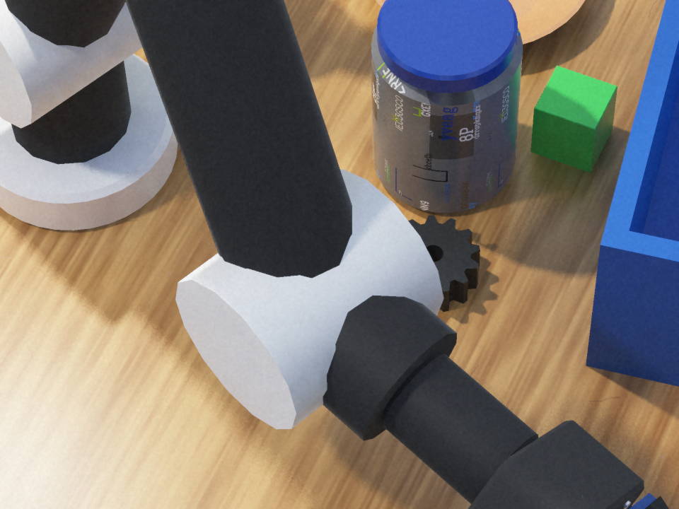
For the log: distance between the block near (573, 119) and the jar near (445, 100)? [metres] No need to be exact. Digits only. 0.1
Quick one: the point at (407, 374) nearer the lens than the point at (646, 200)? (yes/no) Yes.
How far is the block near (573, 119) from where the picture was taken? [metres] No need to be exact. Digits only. 1.4
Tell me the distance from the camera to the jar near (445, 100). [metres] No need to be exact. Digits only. 1.3
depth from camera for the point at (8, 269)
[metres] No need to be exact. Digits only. 1.4
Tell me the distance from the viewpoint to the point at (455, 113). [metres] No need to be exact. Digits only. 1.3
